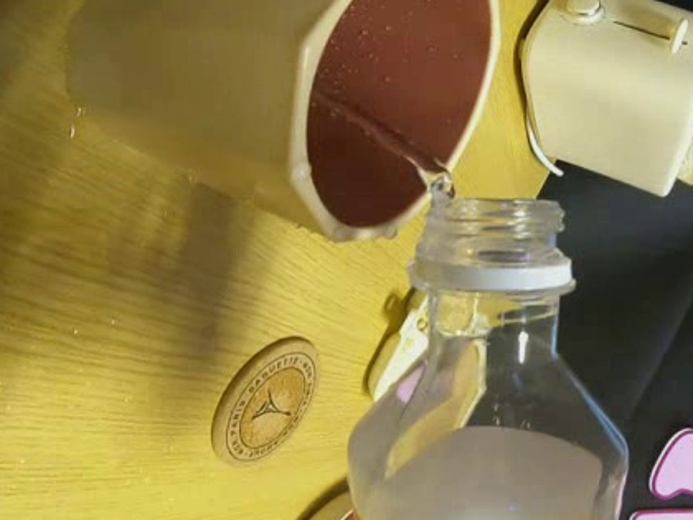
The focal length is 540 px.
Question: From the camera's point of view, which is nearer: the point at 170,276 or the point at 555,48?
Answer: The point at 170,276.

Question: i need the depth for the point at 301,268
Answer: 295mm.

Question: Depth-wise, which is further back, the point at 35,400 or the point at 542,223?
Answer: The point at 35,400.

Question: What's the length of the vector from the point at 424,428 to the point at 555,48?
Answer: 392mm.

